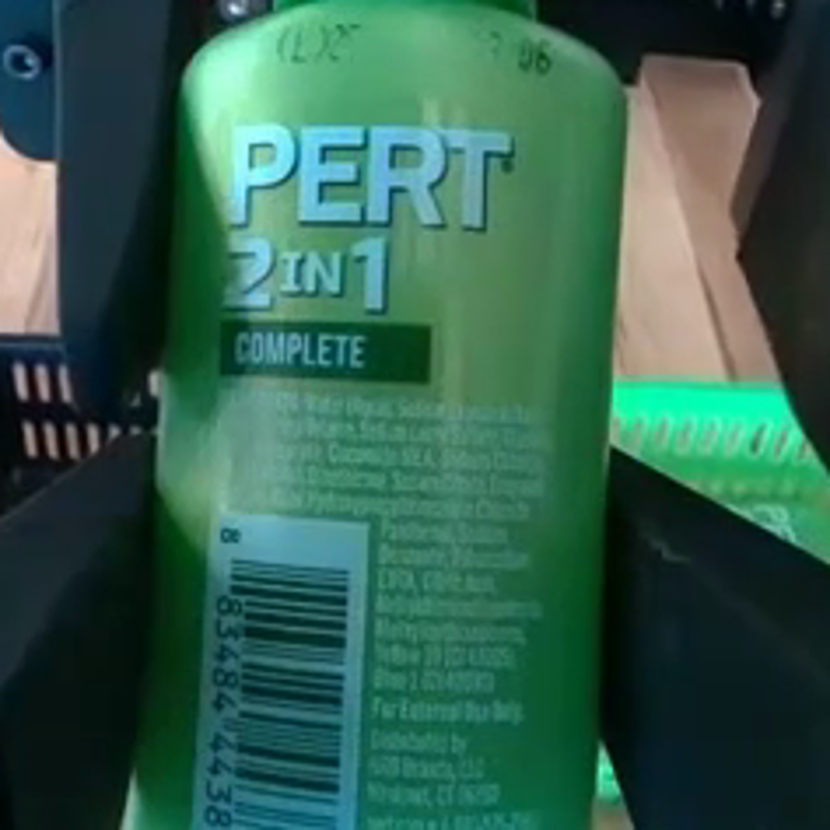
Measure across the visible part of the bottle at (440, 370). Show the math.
Physical span ≈ 3.7 cm
Opposite edges: (164, 359), (609, 378)
Span in pixels = √((609 - 164)² + (378 - 359)²) = 445 px
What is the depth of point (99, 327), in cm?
9.3
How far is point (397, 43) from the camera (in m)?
0.09
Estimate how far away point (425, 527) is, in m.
0.09
